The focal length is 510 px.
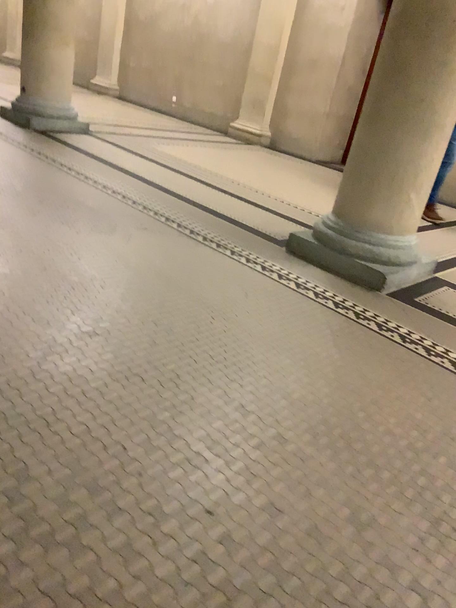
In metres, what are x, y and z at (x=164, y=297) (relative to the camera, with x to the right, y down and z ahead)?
(-0.29, 0.00, 2.30)

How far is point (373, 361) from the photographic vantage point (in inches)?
84.1

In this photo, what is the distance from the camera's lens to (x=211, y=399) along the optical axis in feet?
5.48

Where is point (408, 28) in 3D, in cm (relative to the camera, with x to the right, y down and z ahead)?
(95, -141, 266)

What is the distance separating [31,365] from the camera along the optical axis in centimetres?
163

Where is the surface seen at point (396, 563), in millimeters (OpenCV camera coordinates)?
(404, 633, 1205)

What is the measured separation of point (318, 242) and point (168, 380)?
5.86 feet

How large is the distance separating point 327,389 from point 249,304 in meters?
0.70

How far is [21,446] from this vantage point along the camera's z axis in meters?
1.31

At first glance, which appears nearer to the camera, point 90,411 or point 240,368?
point 90,411

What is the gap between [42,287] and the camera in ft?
7.07

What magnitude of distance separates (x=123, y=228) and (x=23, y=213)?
60 centimetres

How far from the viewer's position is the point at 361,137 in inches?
116

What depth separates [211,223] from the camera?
11.8ft

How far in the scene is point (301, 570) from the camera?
44.5 inches

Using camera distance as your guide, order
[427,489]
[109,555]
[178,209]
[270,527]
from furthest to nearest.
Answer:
1. [178,209]
2. [427,489]
3. [270,527]
4. [109,555]

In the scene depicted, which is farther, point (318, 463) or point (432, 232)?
point (432, 232)

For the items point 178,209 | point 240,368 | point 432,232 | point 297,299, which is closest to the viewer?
point 240,368

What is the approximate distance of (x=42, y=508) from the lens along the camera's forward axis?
1.15 m

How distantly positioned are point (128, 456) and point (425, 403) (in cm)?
115

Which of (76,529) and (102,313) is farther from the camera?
(102,313)

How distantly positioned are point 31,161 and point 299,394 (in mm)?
3479

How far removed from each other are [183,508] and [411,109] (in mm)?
2431
